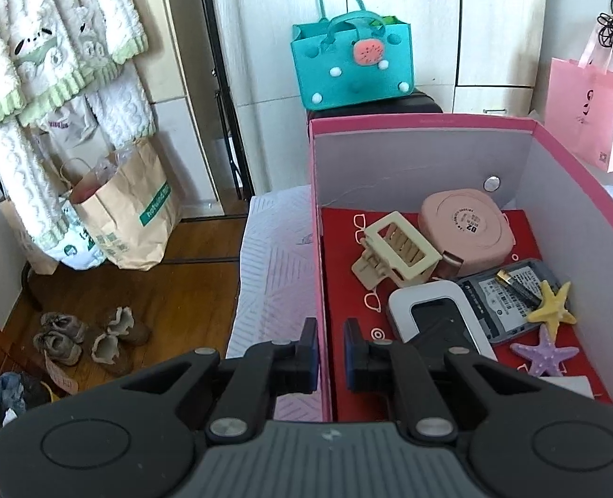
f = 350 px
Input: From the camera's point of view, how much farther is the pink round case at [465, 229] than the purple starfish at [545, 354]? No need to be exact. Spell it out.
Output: Fifty-six millimetres
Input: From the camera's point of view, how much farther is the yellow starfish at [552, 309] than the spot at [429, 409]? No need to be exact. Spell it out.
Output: One hundred forty-five millimetres
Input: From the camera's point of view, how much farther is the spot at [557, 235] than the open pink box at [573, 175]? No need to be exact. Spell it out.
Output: Thirty-one millimetres
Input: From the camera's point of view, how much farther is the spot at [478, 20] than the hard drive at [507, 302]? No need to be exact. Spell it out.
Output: Five hundred eighty-five millimetres
